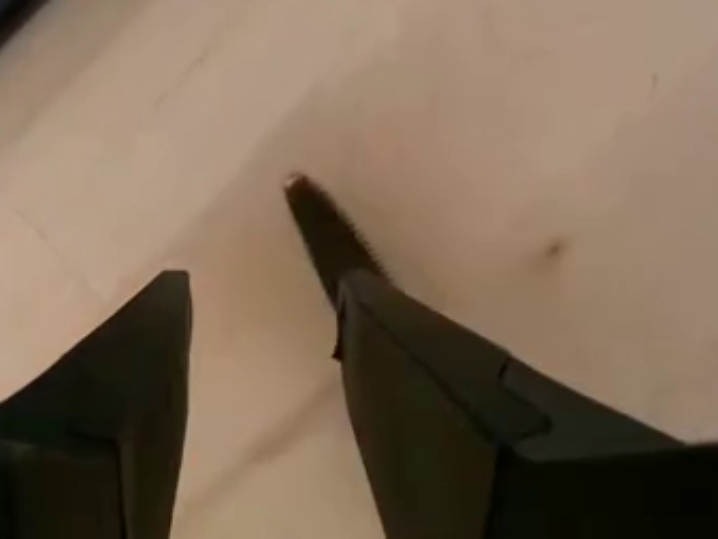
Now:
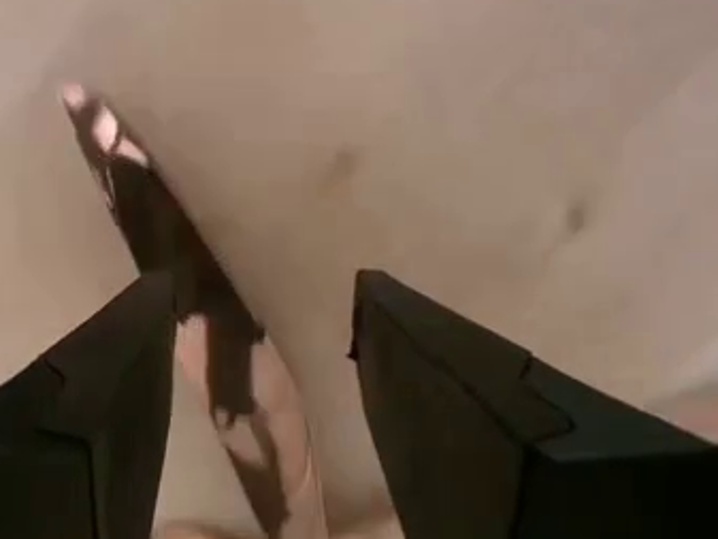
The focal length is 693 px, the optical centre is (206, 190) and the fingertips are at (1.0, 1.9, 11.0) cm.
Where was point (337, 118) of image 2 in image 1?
[548, 209]
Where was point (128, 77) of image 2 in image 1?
[341, 166]
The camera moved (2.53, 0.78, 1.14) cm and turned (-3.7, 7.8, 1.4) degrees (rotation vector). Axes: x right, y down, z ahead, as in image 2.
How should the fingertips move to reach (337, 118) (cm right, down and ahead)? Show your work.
Same point in image 1: (548, 209)
Lens distortion: small
Corrected for the turn = (548, 209) rotated by (3.7, -7.8, -1.4) degrees = (437, 158)
Parallax in x = 437 - 337 = 100 px
Pixels from centre = 437 - 206 = 231 px
Depth = (focal length × move right - pixels from centre × move ahead) / parallax = (693 × 2.53 - 231 × 1.14) / 100 = (1753.29 - 263.34) / 100 = 1489.95 / 100 = 14.9 cm
Right of the camera = (x - centre x) × depth / focal length = (337 - 206) × 14.9 / 693 = 2.8 cm
Down from the camera = (y - centre y) × depth / focal length = (118 - 190) × 14.9 / 693 = -1.5 cm
From the fingertips = (right, down, depth) - fingertips = (2.8, -1.5, 14.9) - (1.0, 1.9, 11.0) = (1.8, -3.4, 3.9) cm
Is that point where the fingertips would close? no
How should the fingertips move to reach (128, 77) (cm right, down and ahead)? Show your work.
Same point in image 1: (341, 166)
Lens distortion: small
Corrected for the turn = (341, 166) rotated by (3.7, -7.8, -1.4) degrees = (244, 120)
Parallax in x = 244 - 128 = 116 px
Pixels from centre = 244 - 206 = 38 px
Depth = (focal length × move right - pixels from centre × move ahead) / parallax = (693 × 2.53 - 38 × 1.14) / 116 = (1753.29 - 43.32) / 116 = 1709.97 / 116 = 14.7 cm
Right of the camera = (x - centre x) × depth / focal length = (128 - 206) × 14.7 / 693 = -1.7 cm
Down from the camera = (y - centre y) × depth / focal length = (77 - 190) × 14.7 / 693 = -2.4 cm
From the fingertips = (right, down, depth) - fingertips = (-1.7, -2.4, 14.7) - (1.0, 1.9, 11.0) = (-2.7, -4.3, 3.7) cm
Is that point where the fingertips would close? no
